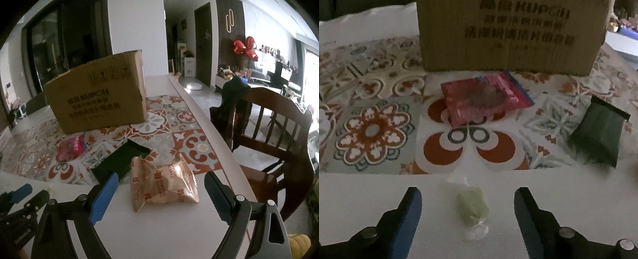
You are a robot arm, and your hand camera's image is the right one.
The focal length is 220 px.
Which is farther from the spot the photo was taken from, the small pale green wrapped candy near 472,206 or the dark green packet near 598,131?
The dark green packet.

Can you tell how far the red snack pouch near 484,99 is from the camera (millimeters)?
196 millimeters.

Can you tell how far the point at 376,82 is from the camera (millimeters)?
241 millimeters.

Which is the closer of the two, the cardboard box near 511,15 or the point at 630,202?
The point at 630,202.

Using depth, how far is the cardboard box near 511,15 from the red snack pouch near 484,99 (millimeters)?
100 millimeters.

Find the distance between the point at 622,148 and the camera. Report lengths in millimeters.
183 millimeters.

